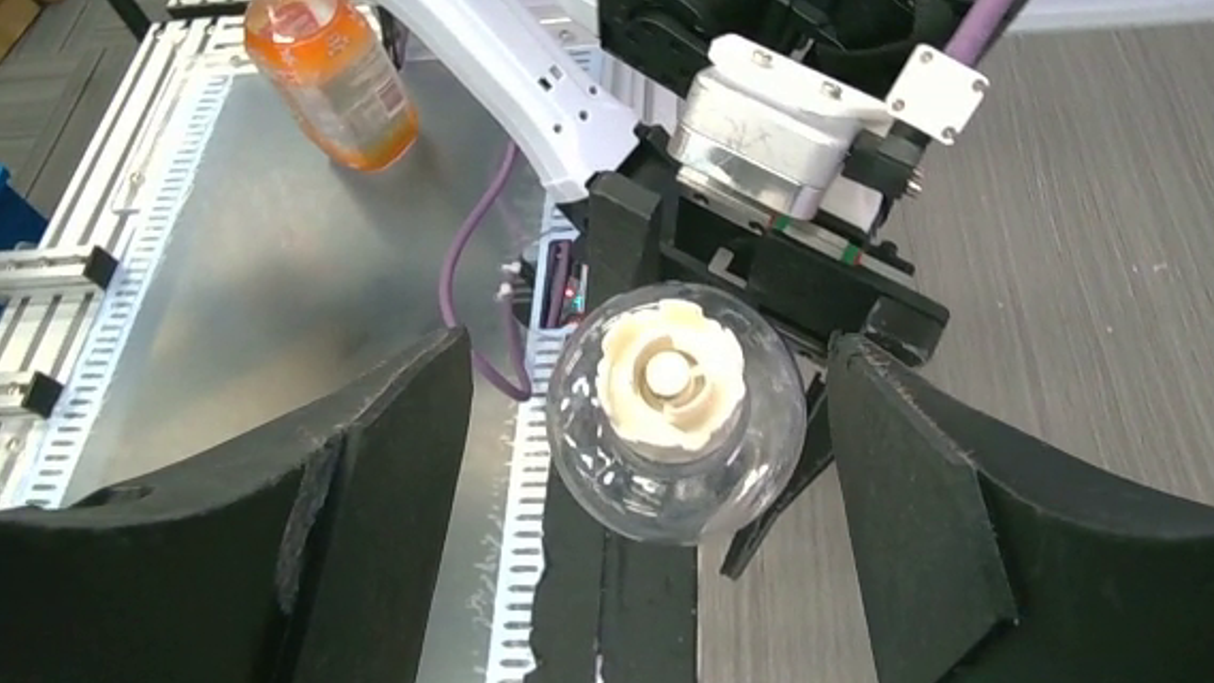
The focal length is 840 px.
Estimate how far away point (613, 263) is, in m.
0.278
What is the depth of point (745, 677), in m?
0.489
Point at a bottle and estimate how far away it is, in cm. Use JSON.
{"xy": [308, 39], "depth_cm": 61.3}
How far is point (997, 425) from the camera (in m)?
0.098
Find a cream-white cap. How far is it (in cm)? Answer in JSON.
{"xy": [668, 380], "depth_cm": 17.5}
